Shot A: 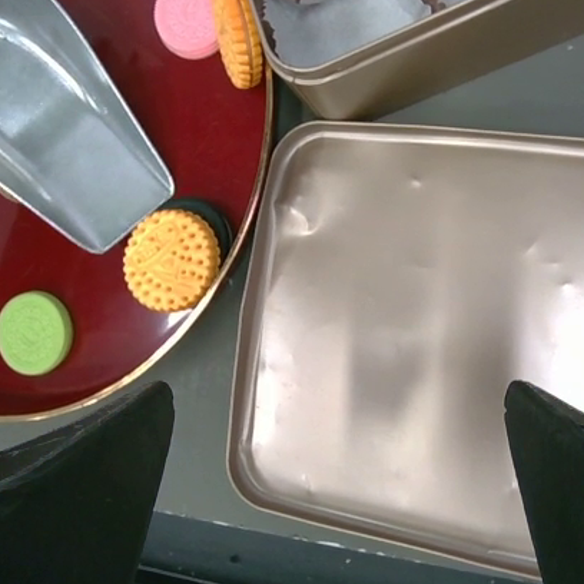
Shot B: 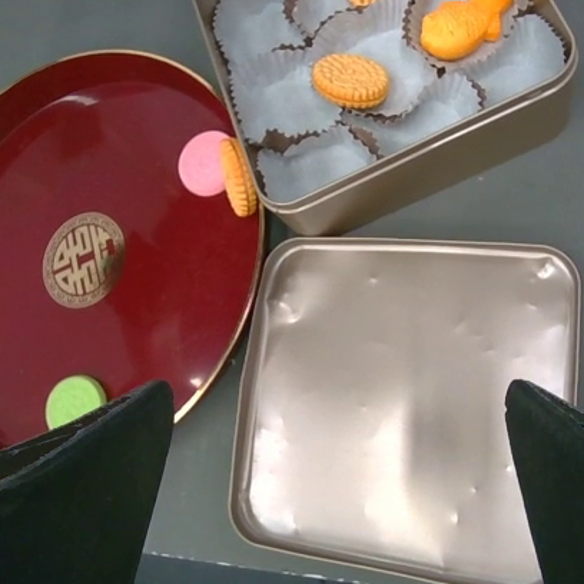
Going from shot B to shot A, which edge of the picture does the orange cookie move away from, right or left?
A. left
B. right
B
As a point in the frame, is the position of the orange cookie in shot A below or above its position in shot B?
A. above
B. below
B
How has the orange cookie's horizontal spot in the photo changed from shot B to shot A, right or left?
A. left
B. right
A
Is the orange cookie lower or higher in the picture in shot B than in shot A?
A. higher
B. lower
A
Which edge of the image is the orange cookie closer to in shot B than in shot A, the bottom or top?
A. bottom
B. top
B
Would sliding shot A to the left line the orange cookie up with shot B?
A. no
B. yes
A
